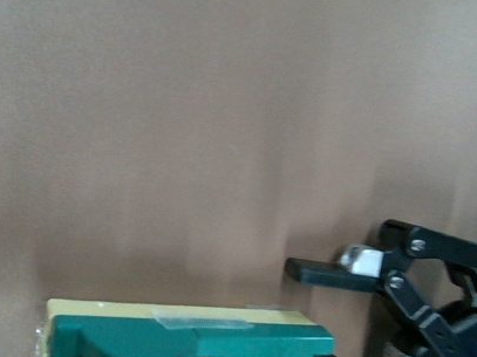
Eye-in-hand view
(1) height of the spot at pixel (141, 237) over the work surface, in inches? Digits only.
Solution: 0.0
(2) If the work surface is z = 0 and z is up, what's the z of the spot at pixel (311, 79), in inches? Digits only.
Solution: 0.0
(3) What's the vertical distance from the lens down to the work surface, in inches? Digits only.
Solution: 7.2
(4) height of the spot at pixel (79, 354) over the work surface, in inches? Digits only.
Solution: 1.2
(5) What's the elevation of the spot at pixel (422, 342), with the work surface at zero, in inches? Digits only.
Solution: 1.5
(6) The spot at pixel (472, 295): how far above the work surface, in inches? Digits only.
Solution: 1.6
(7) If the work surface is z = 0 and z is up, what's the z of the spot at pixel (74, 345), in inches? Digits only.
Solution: 1.1
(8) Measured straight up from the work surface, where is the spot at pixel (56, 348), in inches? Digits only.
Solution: 1.1
